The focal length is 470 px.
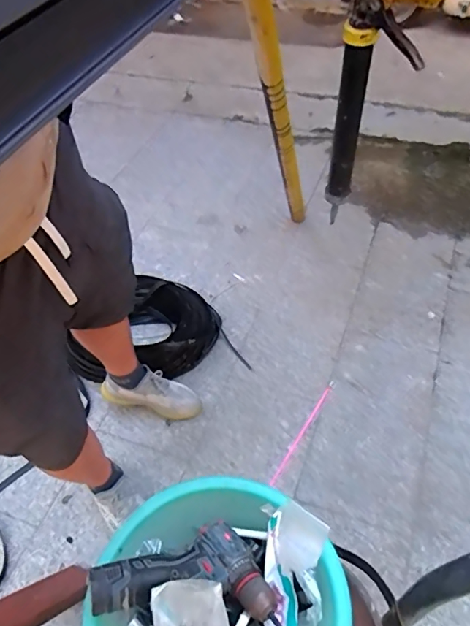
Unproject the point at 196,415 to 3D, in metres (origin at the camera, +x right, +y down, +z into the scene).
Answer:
(-0.109, 0.290, 1.287)

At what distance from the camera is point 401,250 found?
166.4 centimetres

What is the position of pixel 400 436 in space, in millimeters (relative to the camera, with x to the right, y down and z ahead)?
(445, 336, 1231)

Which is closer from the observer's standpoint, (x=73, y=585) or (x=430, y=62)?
(x=73, y=585)

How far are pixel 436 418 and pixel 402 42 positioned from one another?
0.909 metres

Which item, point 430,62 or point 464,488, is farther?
point 430,62

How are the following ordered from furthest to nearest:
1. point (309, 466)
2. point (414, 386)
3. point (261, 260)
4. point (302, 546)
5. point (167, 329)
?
point (261, 260) > point (167, 329) > point (414, 386) > point (309, 466) > point (302, 546)

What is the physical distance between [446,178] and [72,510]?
1782mm

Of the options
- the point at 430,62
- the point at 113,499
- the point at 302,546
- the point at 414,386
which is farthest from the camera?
the point at 430,62

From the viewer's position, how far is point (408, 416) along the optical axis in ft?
4.145

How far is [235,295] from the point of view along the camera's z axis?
159.0cm

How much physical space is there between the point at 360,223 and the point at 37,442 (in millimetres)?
1428

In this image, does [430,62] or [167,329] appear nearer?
[167,329]

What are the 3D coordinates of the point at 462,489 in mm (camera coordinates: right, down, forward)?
(571, 446, 1139)

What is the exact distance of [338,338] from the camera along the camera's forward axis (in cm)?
145.2

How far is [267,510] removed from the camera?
24.27 inches

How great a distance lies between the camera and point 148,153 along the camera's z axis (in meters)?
2.290

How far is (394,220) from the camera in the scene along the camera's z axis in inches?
68.86

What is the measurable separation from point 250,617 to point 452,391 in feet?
3.249

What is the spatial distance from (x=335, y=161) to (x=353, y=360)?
607 mm

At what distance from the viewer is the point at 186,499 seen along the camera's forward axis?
0.688 metres

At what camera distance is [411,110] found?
2.059 metres

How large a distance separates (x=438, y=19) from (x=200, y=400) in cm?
214.4
